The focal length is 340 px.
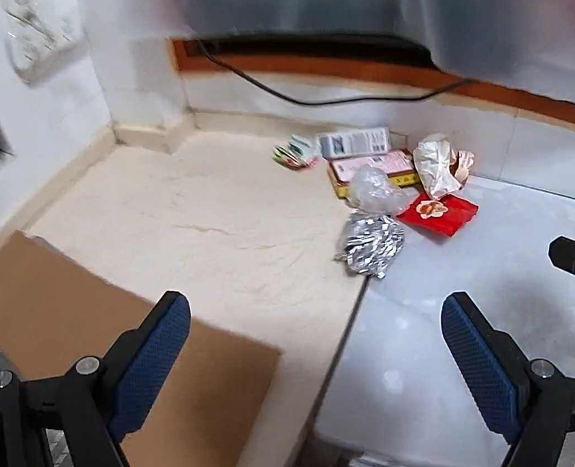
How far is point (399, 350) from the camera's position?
0.29 m

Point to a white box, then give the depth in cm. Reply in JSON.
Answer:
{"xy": [355, 142], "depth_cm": 45.6}

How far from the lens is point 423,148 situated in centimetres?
37.9

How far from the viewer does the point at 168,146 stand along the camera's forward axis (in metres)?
0.57

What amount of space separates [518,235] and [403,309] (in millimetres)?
188

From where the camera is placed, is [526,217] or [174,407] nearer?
[174,407]

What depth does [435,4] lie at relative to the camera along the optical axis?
0.24 meters

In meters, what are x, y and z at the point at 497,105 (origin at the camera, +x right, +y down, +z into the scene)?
(0.268, -0.160, 0.357)

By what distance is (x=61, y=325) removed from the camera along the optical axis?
0.33 meters

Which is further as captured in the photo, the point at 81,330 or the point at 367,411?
the point at 81,330

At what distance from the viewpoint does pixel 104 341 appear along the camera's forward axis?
313 millimetres

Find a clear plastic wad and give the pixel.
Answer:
(372, 191)

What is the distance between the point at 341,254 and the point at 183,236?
0.649 ft

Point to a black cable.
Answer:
(313, 103)

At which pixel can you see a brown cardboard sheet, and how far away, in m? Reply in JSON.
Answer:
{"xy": [74, 313], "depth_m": 0.341}

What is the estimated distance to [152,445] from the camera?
0.24 metres

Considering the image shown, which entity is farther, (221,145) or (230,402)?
(221,145)

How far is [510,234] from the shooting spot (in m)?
0.36

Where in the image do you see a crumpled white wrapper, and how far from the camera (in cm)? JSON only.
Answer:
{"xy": [437, 164], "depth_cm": 38.2}

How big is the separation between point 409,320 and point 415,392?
0.07 meters

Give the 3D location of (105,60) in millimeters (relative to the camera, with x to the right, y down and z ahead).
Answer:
(-340, -305, 501)

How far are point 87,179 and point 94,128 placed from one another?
0.352 ft

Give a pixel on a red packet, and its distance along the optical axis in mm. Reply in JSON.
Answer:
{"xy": [437, 213], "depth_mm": 363}
